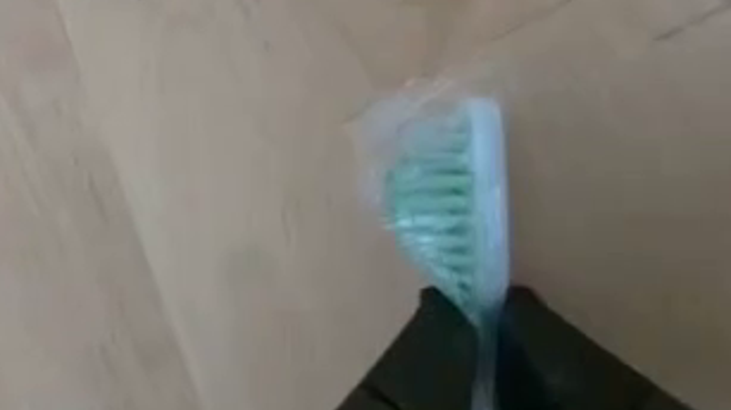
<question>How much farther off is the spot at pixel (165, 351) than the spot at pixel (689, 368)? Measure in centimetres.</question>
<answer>Estimated 4.1 centimeters.</answer>
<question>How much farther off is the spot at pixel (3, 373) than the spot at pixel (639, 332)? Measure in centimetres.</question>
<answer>Estimated 5.9 centimeters.</answer>
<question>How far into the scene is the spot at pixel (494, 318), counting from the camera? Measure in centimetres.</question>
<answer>Looks like 9.6 centimeters.</answer>
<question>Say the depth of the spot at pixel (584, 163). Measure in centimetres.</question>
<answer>Estimated at 10.4 centimeters.</answer>
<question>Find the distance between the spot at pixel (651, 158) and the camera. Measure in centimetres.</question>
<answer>The depth is 10.0 centimeters.</answer>
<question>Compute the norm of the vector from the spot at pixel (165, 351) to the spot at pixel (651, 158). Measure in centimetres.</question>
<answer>9.1 centimeters or so.</answer>
